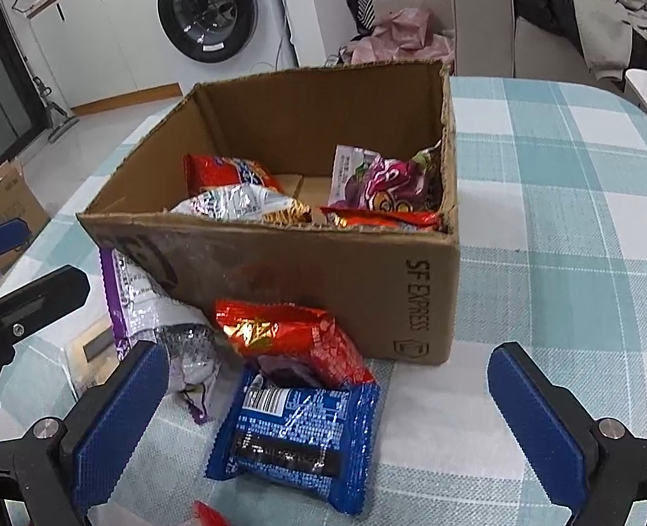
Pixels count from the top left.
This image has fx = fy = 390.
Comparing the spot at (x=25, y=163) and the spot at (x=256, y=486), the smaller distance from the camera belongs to the spot at (x=256, y=486).
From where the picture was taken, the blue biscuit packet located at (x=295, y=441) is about 164 millimetres away.
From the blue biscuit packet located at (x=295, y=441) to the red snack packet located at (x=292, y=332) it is 51 millimetres.
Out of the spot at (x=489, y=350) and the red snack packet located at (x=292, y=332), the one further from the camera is the spot at (x=489, y=350).
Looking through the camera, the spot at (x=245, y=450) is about 165 millimetres away.
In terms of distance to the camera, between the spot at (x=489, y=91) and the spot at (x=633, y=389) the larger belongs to the spot at (x=489, y=91).
